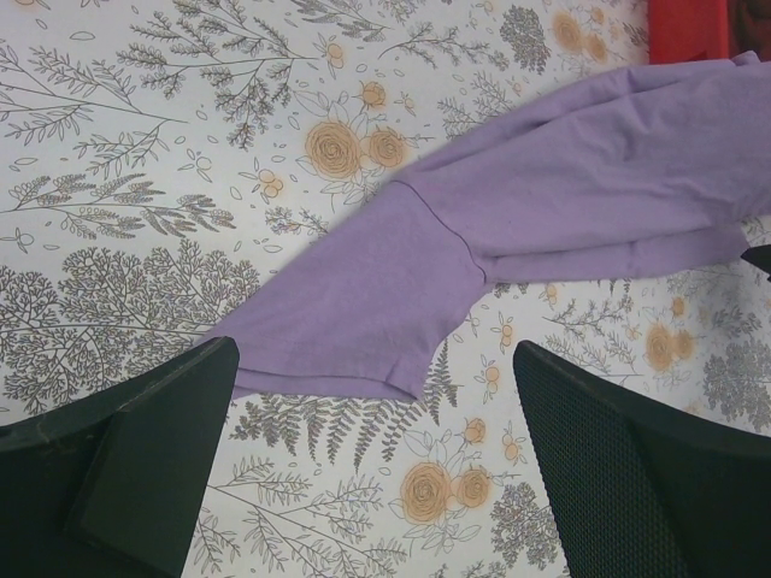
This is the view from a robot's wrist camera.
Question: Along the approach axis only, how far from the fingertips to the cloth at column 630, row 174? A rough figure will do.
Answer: 11 inches

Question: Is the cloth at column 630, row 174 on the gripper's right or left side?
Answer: right

